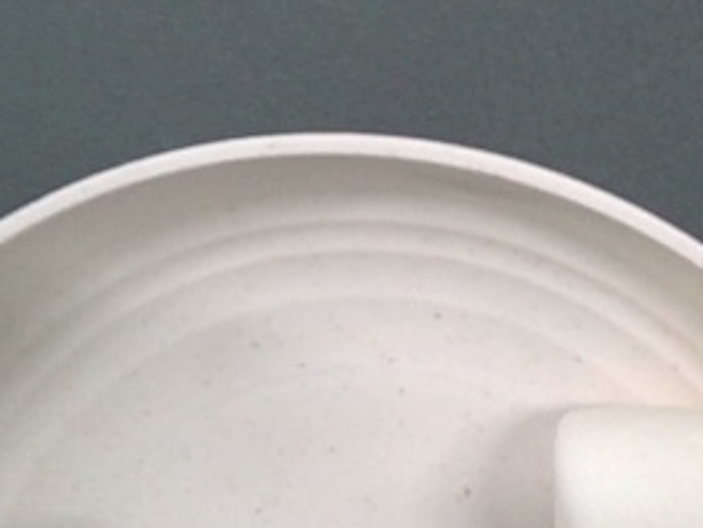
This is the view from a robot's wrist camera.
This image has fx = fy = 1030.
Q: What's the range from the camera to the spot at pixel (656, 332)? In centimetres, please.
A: Roughly 16.4 cm.
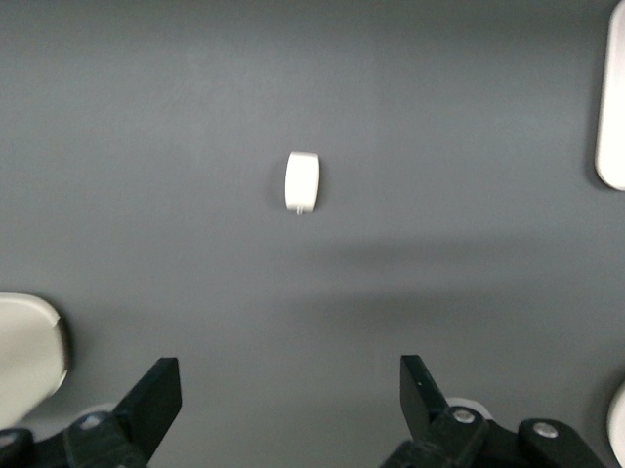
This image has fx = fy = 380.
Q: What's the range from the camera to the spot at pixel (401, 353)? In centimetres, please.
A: Roughly 50.1 cm.
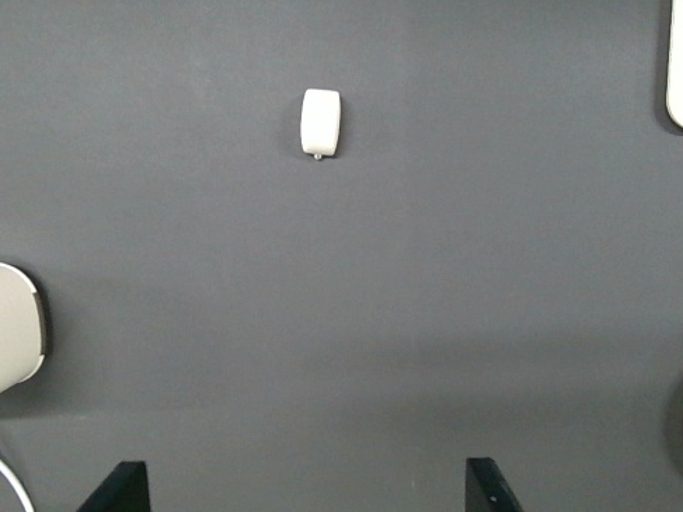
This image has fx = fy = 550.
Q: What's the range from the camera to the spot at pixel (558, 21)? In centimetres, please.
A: Roughly 56.0 cm.
